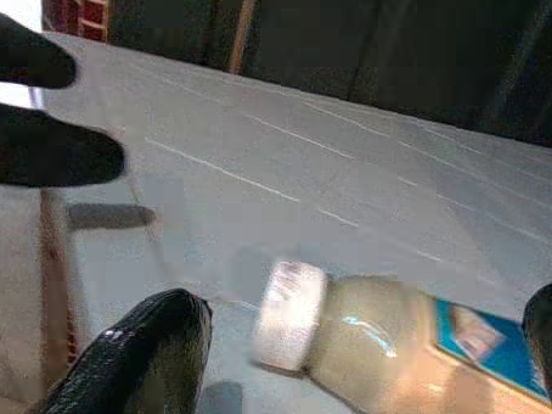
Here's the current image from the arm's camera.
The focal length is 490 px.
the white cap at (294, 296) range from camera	0.164 m
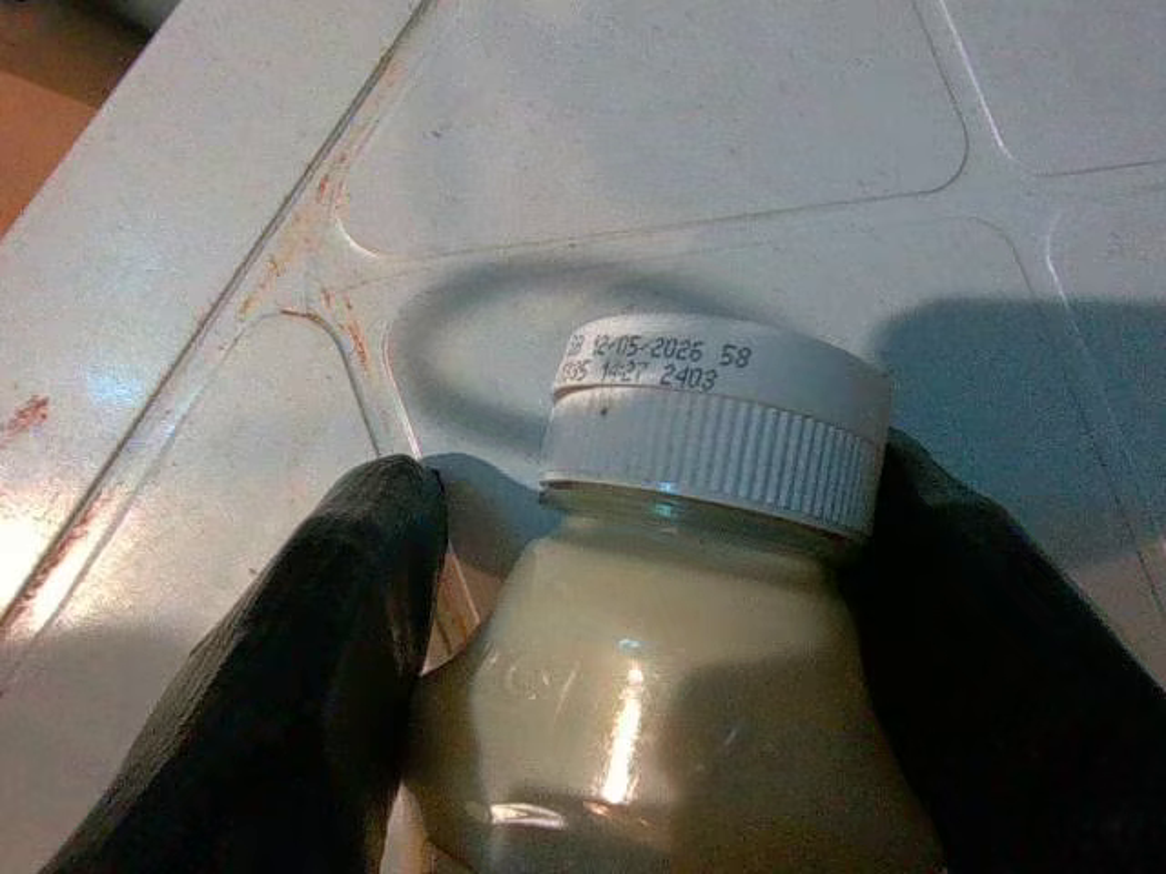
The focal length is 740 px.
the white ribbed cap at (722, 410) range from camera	0.072 m
